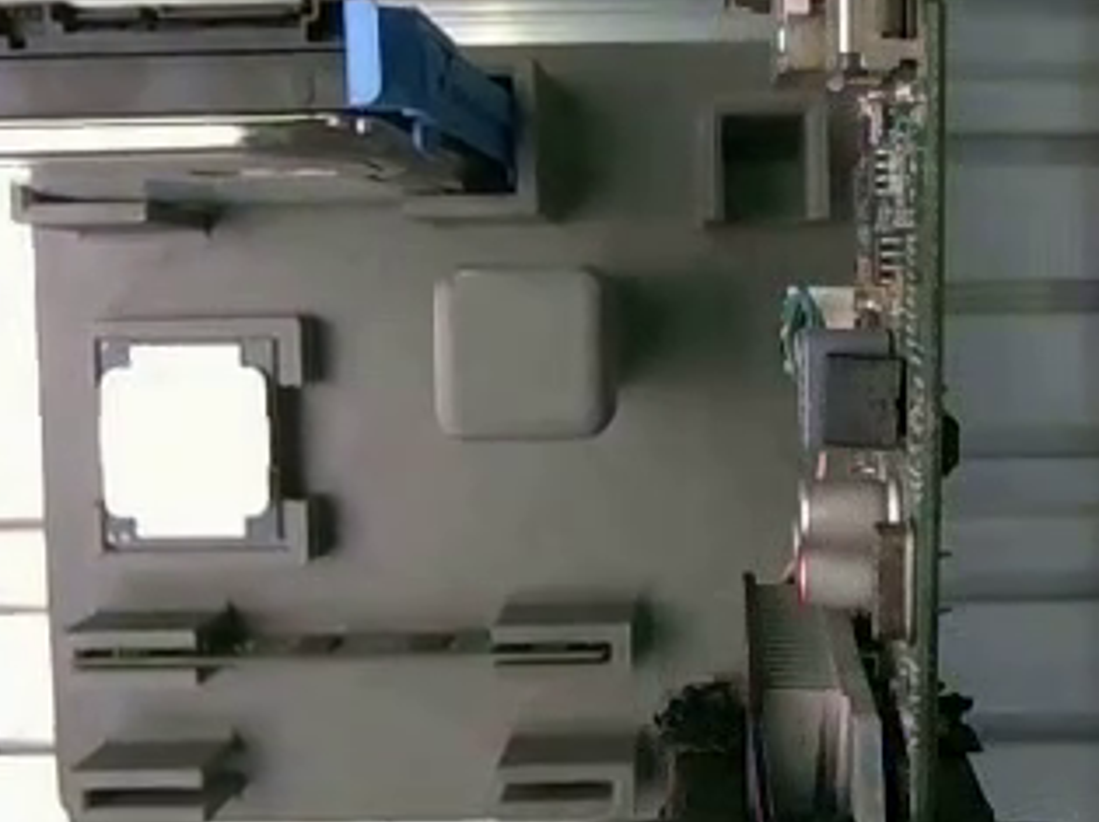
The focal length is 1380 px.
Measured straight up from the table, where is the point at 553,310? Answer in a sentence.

It's 5.5 in up.

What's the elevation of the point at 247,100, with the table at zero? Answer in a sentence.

Its height is 6.0 in.

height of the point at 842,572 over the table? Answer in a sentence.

It's 8.9 in up.

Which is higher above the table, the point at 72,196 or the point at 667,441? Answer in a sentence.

It's the point at 72,196.

